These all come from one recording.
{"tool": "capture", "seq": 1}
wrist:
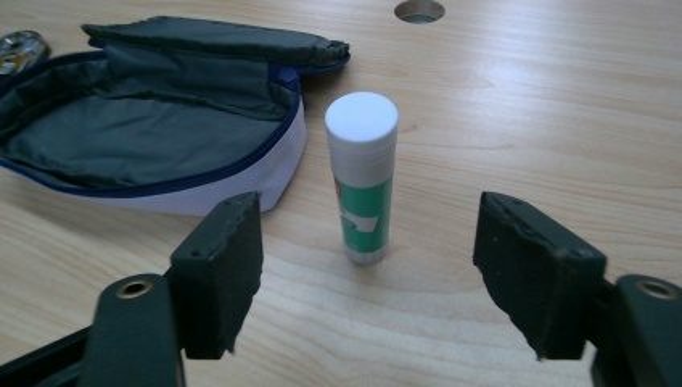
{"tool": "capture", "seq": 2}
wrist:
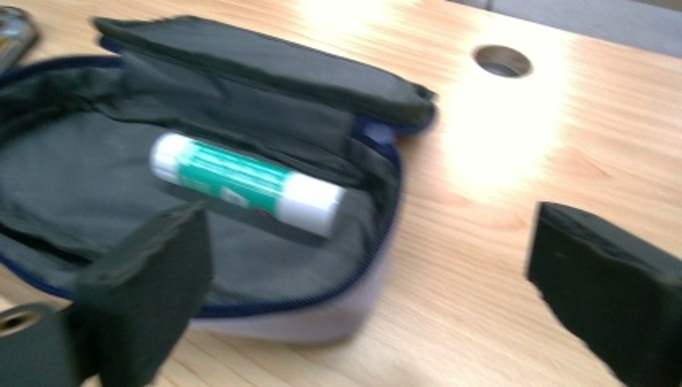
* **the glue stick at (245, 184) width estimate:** 2.4 cm
